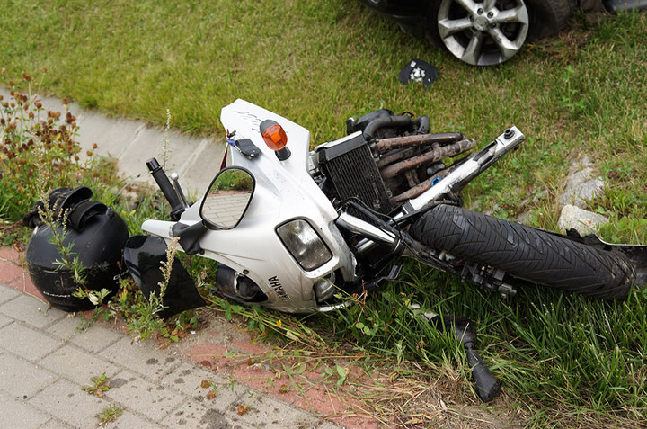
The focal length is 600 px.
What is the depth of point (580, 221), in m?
3.512
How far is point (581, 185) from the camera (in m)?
3.859
